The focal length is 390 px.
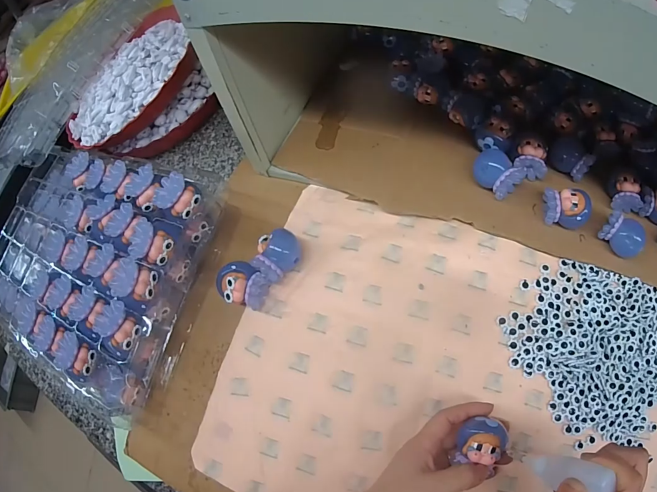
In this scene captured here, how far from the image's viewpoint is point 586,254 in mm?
334

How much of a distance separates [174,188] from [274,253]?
4.53 inches

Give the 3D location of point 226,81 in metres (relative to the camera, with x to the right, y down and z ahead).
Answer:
(-0.095, -0.147, 0.314)

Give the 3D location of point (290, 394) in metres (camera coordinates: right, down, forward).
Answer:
(-0.039, 0.135, 0.335)

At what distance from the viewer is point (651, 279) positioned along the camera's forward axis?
0.31 m

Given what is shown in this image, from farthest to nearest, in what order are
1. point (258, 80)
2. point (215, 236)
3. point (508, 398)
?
point (215, 236)
point (258, 80)
point (508, 398)

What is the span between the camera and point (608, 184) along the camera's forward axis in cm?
34.5

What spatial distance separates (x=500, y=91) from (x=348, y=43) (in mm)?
231

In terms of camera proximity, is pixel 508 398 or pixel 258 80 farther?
pixel 258 80

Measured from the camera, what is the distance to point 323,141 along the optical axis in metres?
0.44

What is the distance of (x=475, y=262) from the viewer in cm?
35.8

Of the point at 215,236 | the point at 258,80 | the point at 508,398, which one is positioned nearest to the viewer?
the point at 508,398

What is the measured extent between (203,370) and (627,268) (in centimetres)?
45.8

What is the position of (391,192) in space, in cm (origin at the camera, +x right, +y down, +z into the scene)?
(6.5, -5.7, 39.8)

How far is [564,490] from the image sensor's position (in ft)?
0.51

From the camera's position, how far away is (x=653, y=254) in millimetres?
310

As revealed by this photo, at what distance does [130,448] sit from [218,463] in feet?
0.38

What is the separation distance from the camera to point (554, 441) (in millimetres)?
272

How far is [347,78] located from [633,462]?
0.51 meters

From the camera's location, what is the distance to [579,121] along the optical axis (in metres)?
0.37

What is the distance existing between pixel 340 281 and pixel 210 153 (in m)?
0.26

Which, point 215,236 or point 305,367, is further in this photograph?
point 215,236

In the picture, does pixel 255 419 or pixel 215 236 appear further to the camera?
pixel 215 236
